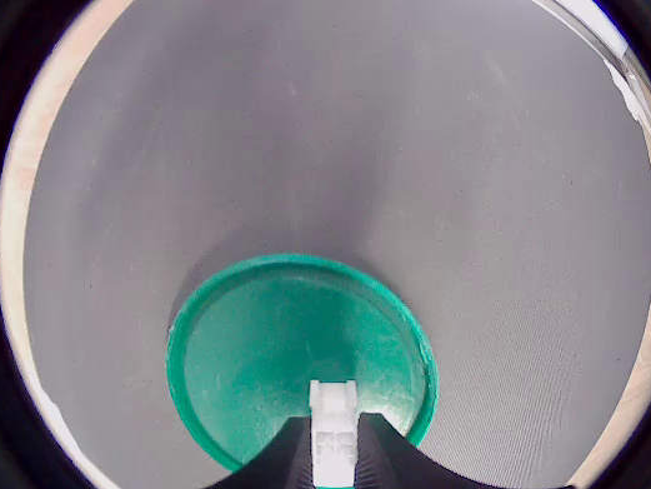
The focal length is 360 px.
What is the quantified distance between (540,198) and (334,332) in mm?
86

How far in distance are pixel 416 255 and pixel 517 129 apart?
65 mm

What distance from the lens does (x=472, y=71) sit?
0.11 m

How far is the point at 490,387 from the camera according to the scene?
0.10 m

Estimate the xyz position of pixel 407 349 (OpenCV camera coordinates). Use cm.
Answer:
(2.4, 3.1, 9.9)

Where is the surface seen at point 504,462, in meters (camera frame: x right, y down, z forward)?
(0.074, 0.095, 0.096)

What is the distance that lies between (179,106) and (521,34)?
0.535 feet

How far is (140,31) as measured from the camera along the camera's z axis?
11.5 cm

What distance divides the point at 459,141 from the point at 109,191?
5.15 inches

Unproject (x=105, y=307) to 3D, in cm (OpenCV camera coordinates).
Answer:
(-8.6, 2.4, 10.3)

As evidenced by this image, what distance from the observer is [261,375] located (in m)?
0.10

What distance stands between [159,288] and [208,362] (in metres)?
0.03

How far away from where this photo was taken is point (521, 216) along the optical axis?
10.5 centimetres

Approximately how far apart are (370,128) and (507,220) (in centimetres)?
5.5

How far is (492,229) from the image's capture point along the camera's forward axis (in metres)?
0.10

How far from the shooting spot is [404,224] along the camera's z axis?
0.344ft

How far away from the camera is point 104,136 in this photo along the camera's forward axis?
10.9 cm

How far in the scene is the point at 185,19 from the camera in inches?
4.51
